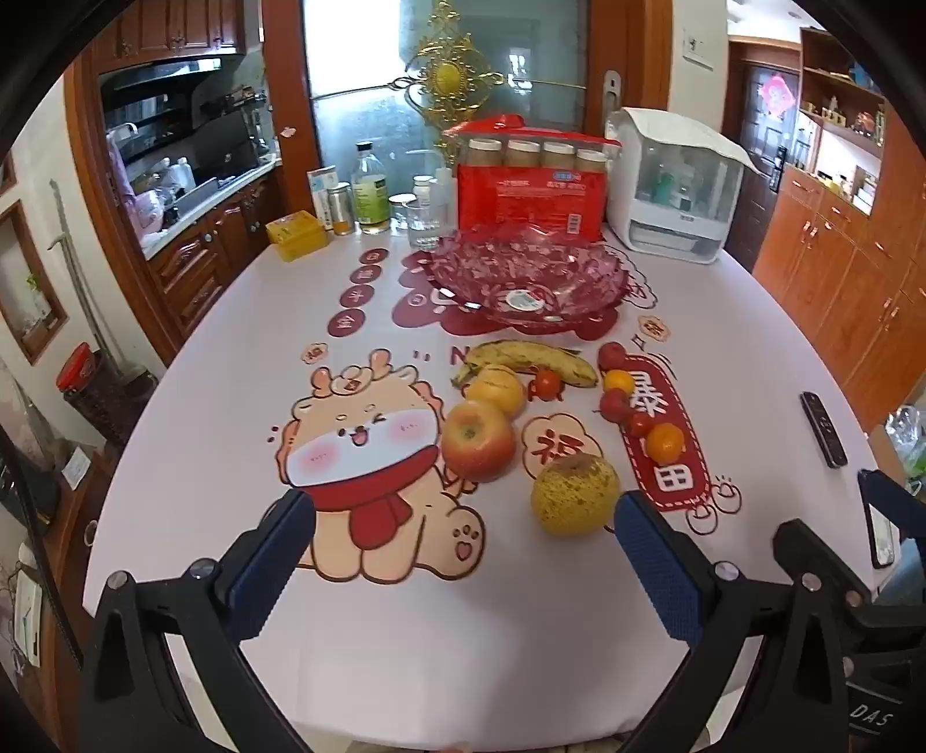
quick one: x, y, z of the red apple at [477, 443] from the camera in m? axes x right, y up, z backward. (0.014, -0.041, -0.284)
